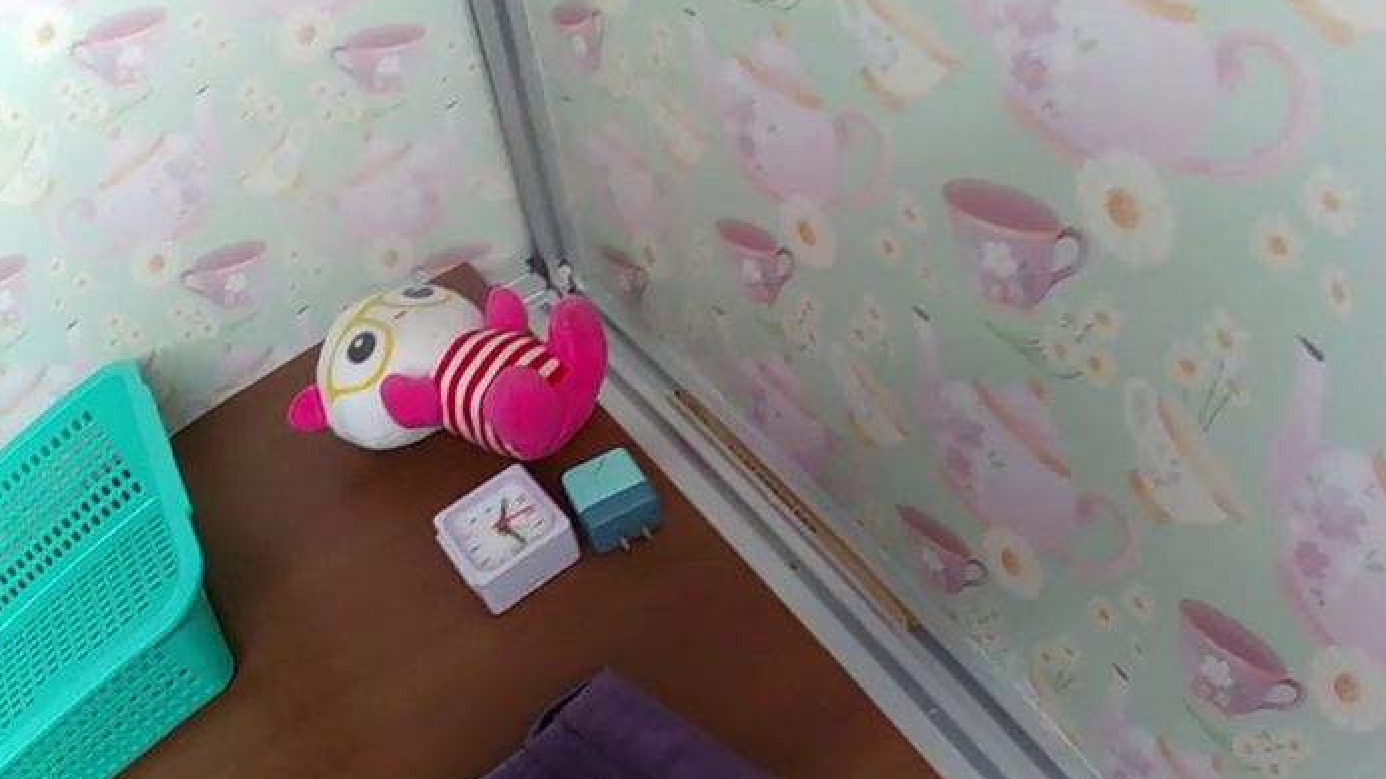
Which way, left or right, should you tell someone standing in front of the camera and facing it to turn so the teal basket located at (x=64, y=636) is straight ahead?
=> right
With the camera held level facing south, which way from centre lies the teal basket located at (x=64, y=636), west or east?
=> east
